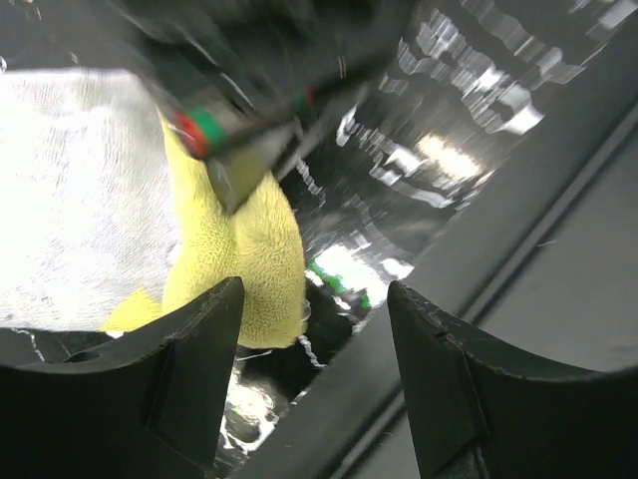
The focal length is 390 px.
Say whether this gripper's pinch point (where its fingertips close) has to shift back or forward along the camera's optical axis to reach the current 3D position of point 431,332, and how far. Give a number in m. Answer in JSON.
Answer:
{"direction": "back", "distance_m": 0.052}

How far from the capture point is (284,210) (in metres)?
0.159

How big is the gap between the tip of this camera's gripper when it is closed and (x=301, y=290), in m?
0.020

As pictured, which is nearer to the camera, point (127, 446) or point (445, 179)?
point (127, 446)

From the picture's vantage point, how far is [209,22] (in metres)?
0.064

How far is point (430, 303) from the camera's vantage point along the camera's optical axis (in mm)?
119

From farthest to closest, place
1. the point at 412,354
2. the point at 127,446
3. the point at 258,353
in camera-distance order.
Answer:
the point at 258,353 → the point at 412,354 → the point at 127,446

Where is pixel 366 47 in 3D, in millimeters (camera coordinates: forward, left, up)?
(82, -10, 41)

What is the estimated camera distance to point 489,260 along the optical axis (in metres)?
0.194

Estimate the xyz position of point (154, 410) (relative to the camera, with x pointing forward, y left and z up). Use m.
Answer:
(0.072, 0.031, -0.031)

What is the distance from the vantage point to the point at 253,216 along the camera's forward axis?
0.507 feet

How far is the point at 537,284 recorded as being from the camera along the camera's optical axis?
19.1 cm

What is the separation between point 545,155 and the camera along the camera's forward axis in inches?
7.89

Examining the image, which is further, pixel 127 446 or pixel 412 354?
pixel 412 354

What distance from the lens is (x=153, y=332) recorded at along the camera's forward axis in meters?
0.092

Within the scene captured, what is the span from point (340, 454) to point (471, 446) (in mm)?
132

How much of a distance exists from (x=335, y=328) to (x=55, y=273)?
14.3cm

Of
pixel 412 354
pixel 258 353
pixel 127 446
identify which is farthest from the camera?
pixel 258 353

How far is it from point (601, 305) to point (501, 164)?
0.084m

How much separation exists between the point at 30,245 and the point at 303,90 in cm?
18.9

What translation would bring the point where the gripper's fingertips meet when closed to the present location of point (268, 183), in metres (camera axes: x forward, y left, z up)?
(0.004, 0.018, 0.043)

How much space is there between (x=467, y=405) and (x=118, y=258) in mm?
178

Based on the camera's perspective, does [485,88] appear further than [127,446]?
Yes

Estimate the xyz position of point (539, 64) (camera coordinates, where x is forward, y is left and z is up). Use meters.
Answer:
(0.205, -0.117, 0.095)

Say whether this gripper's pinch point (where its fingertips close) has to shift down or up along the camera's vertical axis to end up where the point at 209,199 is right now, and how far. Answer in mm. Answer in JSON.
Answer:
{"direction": "up", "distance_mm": 37}

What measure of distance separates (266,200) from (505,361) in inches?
4.15

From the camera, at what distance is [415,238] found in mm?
195
